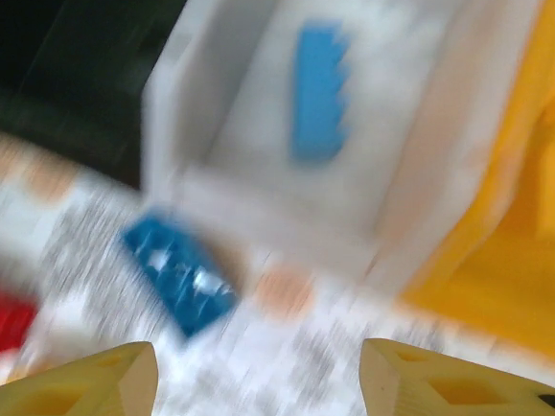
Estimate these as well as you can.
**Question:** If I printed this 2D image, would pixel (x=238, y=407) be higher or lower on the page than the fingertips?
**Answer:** lower

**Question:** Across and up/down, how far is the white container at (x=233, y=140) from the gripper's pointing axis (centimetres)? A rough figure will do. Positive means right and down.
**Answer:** -1, -2

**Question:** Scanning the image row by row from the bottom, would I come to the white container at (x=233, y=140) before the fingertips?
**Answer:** no

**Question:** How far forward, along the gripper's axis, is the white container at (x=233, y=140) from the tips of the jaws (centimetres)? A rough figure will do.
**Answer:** 14

